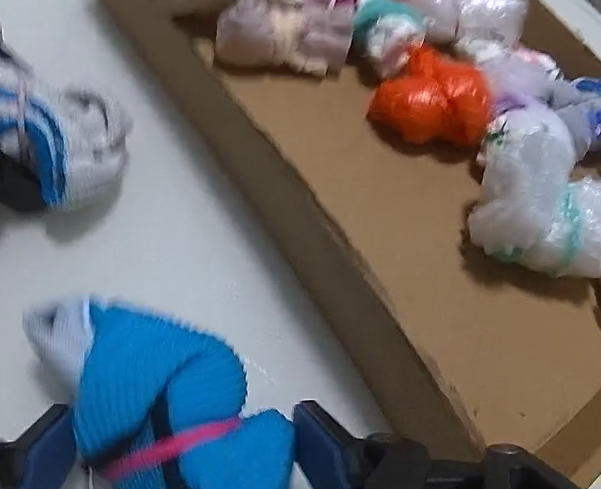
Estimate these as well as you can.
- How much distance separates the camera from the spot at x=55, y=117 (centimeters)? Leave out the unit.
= 17.4
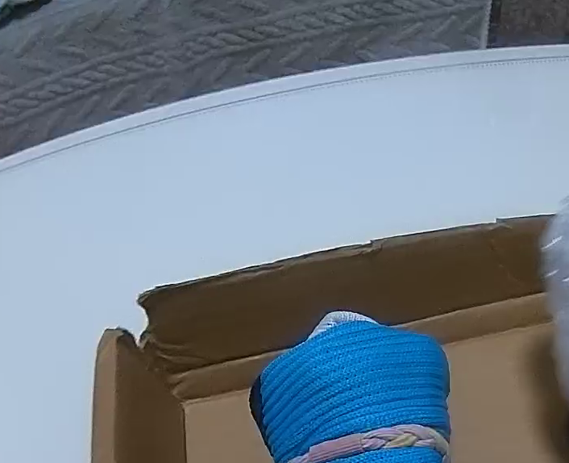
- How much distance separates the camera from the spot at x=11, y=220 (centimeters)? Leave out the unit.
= 31.9
